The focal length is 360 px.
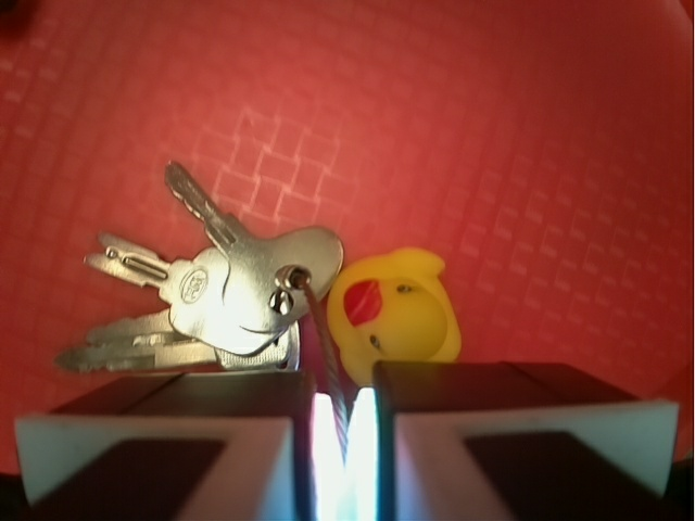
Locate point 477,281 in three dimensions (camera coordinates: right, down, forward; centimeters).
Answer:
(4.5, 0.5, 10.9)

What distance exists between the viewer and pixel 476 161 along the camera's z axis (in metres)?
0.109

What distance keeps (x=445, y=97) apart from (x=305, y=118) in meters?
0.044

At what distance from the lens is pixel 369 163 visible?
105 millimetres

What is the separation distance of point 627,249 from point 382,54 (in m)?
0.104

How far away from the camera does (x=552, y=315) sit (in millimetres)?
112

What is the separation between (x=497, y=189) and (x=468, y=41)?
48mm

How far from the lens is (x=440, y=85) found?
10.7 cm

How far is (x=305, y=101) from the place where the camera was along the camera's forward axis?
10.2cm

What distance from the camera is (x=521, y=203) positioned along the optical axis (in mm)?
111

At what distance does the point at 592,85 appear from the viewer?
11.4 centimetres

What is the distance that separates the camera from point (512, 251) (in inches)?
4.35

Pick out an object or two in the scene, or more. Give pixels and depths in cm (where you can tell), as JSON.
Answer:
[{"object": "small yellow duck", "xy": [393, 310]}, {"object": "keys", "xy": [228, 293], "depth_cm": 9.9}]

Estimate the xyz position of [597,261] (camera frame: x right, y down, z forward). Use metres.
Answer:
(0.089, -0.002, 0.114)
